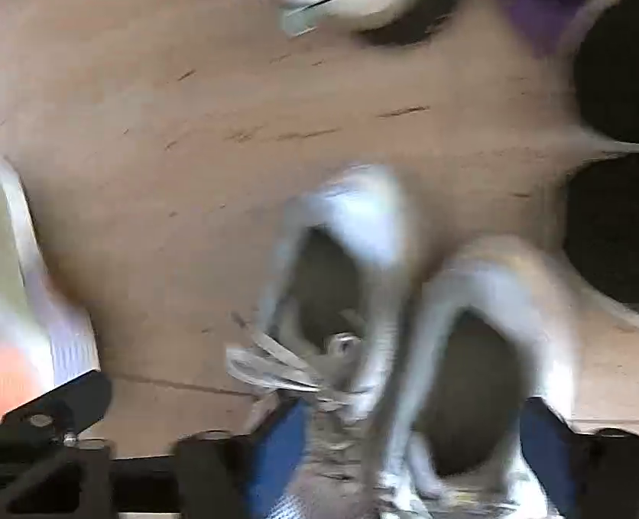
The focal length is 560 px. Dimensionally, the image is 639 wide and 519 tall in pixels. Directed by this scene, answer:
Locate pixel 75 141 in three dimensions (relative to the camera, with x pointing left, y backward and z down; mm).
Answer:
(198, -421, -93)

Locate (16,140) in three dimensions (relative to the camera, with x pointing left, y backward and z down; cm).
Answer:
(28.4, -46.6, -10.9)

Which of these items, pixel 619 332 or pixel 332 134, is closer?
pixel 619 332

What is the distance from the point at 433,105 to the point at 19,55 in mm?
421

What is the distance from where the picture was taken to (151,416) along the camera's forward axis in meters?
0.38

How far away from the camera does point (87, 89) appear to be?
41.8cm

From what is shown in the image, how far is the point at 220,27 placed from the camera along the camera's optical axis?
0.36 meters

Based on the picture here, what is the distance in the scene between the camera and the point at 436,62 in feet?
0.95

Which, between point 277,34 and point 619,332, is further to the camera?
point 277,34

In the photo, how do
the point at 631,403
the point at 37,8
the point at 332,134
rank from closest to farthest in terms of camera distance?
the point at 631,403, the point at 332,134, the point at 37,8

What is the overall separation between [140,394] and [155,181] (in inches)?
5.89

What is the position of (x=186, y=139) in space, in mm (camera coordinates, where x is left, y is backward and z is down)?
(89, -364, -79)

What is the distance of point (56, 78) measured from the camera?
441 millimetres

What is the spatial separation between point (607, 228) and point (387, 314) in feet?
0.35

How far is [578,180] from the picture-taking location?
9.56 inches

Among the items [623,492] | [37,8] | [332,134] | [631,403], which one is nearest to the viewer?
[623,492]

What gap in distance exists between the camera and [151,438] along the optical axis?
38.4 centimetres

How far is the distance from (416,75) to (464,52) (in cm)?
2.9

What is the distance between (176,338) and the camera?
37.1 cm

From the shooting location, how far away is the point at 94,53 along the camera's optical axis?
418mm

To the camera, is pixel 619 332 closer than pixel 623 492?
No

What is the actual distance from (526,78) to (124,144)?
0.906ft

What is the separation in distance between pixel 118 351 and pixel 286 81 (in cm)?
22.4
